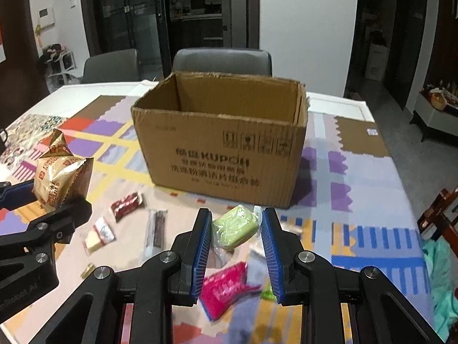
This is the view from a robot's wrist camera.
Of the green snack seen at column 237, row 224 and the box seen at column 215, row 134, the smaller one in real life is the green snack.
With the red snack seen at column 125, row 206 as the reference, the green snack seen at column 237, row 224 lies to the right in the picture.
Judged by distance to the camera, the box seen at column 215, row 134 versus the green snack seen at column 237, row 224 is farther.
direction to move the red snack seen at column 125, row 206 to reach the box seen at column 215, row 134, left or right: right
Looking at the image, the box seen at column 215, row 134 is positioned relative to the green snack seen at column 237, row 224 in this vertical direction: up.
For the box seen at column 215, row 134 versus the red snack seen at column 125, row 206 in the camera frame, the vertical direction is up.
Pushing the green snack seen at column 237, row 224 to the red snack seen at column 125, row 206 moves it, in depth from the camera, farther
